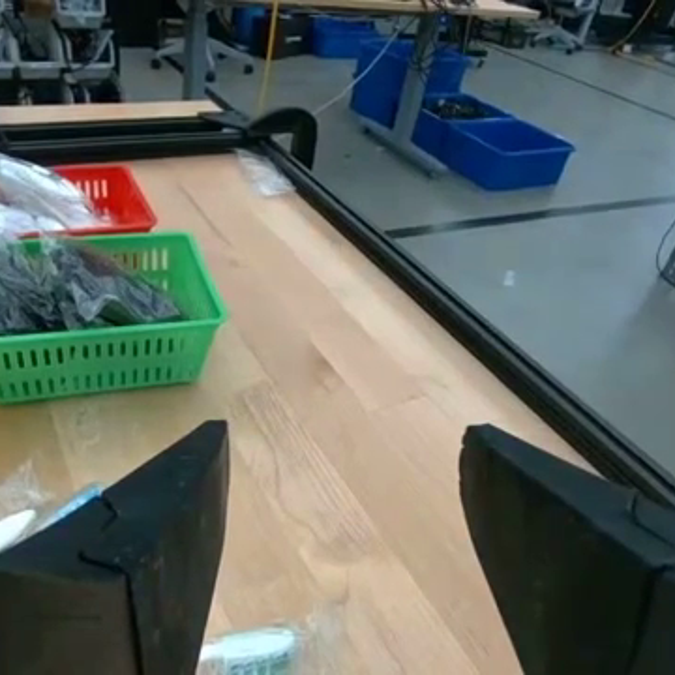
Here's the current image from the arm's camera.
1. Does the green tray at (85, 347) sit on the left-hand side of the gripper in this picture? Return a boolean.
true
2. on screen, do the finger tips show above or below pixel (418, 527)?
Above.
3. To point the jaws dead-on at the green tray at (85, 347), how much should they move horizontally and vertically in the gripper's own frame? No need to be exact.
Left by 12 centimeters, down by 7 centimeters.
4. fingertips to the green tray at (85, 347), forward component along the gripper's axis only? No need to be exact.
Approximately 22 centimeters.
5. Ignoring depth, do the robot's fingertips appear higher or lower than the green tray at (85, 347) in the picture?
Lower.
